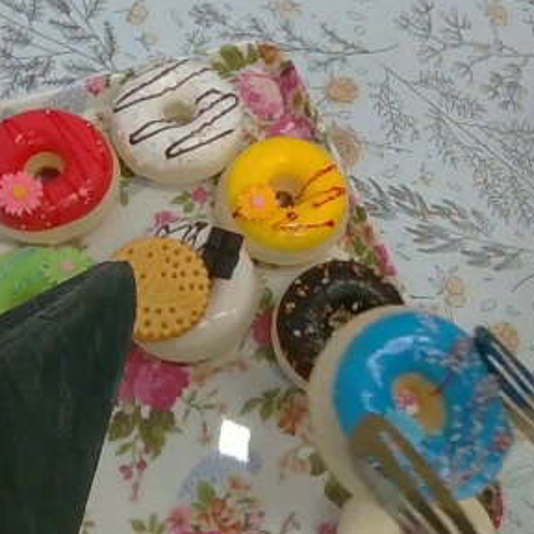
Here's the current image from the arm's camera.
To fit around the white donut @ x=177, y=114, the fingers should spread 6.6 centimetres.
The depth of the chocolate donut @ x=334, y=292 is 35.2 centimetres.
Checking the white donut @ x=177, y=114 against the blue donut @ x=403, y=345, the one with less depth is the blue donut.
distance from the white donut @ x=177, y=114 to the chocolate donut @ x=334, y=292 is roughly 12.1 centimetres
